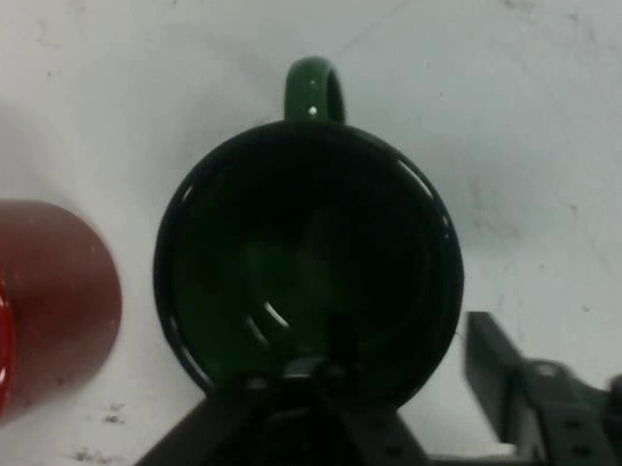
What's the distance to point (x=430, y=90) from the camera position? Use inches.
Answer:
Approximately 10.6 inches
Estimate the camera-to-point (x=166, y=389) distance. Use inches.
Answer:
Approximately 11.7 inches
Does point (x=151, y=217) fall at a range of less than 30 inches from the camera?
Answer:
Yep
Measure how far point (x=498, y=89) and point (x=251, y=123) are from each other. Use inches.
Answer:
Approximately 3.9 inches
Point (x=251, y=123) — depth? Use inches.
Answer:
Approximately 11.2 inches
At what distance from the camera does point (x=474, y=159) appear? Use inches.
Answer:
Approximately 10.5 inches
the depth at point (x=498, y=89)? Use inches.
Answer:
Approximately 10.4 inches
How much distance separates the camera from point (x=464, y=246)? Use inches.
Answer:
Approximately 10.6 inches
